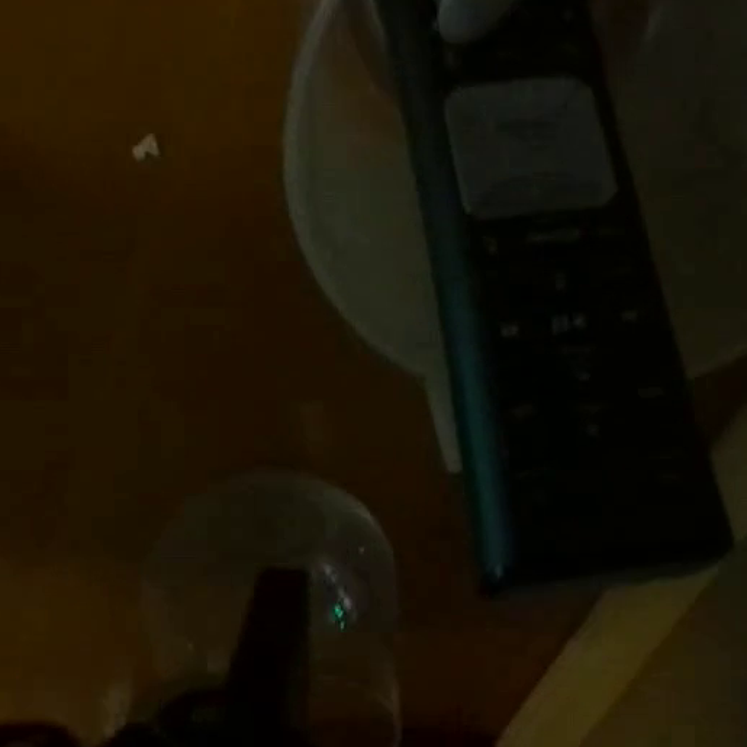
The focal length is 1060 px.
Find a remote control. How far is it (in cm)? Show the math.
Position in the image: (589, 477)
Opposite edges: (432, 272), (645, 231)
Apparent size = √((645 - 432)² + (272 - 231)²) = 217 px
Real size ≈ 4.6 cm
Depth = focal length · real size / apparent size = 1060 · 4.6 / 217 = 22.5 cm
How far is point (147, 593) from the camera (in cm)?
43.1
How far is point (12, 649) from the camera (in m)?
0.437
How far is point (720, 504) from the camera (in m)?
0.215
